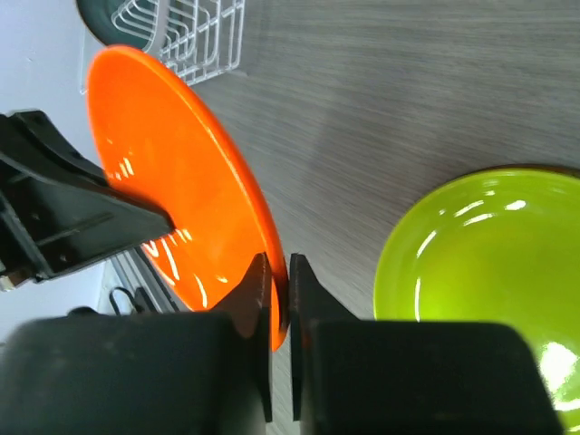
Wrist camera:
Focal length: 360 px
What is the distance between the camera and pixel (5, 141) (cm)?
approximately 19.5 centimetres
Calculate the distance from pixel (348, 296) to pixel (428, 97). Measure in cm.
approximately 15.7 centimetres
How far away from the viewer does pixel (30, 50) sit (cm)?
approximately 55.3 centimetres
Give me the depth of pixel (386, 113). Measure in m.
approximately 0.260 metres
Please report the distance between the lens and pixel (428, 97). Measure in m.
approximately 0.236 metres
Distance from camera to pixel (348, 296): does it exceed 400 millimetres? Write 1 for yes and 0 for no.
0
